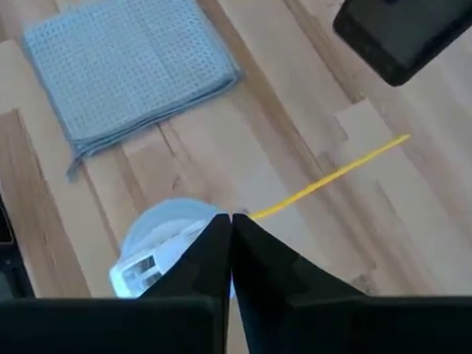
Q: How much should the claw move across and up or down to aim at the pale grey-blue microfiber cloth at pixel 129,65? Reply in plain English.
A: Before approaching the pale grey-blue microfiber cloth at pixel 129,65, the arm must first move 9.1cm to the left and 4.1cm up.
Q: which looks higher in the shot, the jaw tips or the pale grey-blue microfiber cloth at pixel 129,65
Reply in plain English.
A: The pale grey-blue microfiber cloth at pixel 129,65 is higher in the shot.
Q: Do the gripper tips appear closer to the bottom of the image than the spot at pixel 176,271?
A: No.
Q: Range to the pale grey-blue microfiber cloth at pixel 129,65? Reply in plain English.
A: The pale grey-blue microfiber cloth at pixel 129,65 sits 36.9cm from the camera.
